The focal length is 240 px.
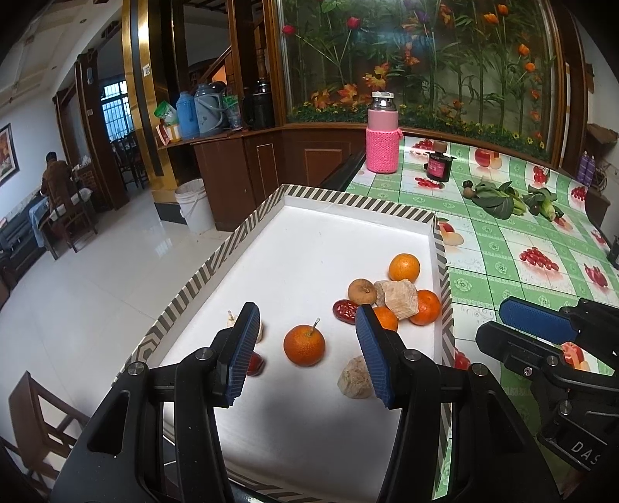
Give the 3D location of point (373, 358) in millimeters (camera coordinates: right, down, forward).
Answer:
(27, 42, 87)

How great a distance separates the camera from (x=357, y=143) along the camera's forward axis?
1214mm

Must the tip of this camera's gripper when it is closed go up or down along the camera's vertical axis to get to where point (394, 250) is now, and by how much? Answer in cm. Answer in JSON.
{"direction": "up", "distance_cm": 3.8}

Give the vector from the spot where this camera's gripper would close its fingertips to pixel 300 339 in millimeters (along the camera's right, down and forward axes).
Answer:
(-4, 26, 31)

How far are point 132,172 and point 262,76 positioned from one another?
10.264 feet

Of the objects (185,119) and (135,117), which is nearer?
(185,119)

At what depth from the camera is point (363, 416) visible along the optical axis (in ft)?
0.448

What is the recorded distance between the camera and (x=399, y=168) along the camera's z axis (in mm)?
529

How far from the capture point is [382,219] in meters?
0.315

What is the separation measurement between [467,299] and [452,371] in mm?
190

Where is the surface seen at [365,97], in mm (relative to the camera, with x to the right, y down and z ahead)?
(326, -864, 1093)

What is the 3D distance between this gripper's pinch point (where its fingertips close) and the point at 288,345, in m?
0.047

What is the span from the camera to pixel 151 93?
1.234 meters

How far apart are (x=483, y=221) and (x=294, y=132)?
1.231 metres

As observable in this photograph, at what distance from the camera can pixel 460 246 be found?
0.284 meters

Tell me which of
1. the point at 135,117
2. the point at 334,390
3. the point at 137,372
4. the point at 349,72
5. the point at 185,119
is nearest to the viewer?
the point at 137,372

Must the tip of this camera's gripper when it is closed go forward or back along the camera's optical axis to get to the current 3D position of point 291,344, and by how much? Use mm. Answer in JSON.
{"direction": "forward", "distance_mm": 31}

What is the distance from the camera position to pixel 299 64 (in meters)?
1.090

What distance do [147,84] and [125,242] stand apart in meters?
1.445

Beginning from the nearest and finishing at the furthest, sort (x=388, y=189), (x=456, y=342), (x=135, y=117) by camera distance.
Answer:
(x=456, y=342), (x=388, y=189), (x=135, y=117)

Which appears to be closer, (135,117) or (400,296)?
(400,296)

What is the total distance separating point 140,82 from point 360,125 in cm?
177.1

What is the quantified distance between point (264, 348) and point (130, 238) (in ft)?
7.769

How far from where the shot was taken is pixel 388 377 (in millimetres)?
69

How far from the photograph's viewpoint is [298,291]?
0.232m

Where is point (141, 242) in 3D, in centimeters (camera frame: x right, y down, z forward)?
(-148.8, -9.6, 177.2)

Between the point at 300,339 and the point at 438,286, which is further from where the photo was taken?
the point at 438,286
